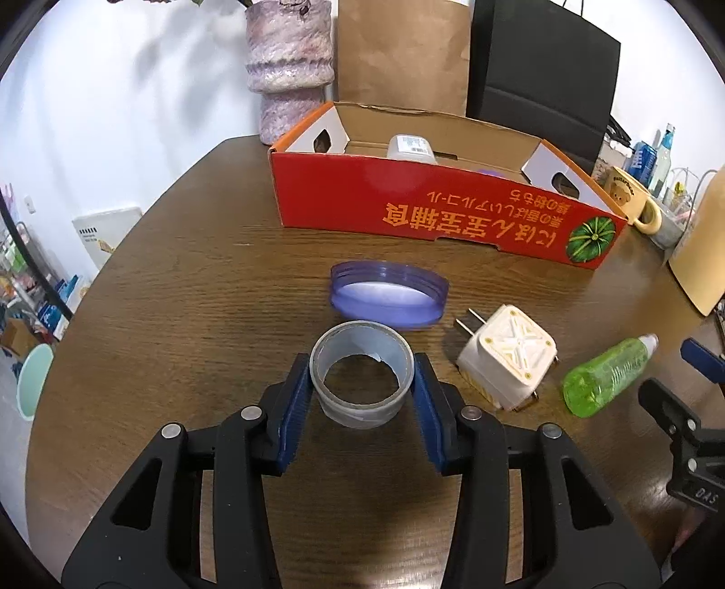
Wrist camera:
(1) Does the spot at pixel x=182, y=367 or the spot at pixel x=404, y=522 sit farther from the camera?
Solution: The spot at pixel x=182, y=367.
(2) Give the depth of the purple lid relative to the camera. Write "none" for anything that's not in the picture.
Solution: About 12.7 centimeters.
(3) At which pixel can you see a white plug adapter, and how far away, in centimetres? Write "none" for anything that's not in the picture.
Solution: x=508, y=358, 11.7 centimeters
(4) In three-dimensional space, how far apart are the spot at pixel x=509, y=78 and the spot at pixel x=193, y=292?
Solution: About 45.5 centimeters.
